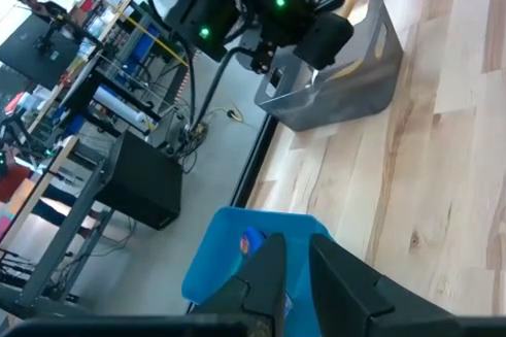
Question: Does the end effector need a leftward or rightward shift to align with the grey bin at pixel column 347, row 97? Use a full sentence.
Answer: To line up with the grey bin, the gripper must shift right.

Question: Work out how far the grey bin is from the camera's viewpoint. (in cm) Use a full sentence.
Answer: Relative to the camera, the grey bin sits at a depth of 44.4cm.

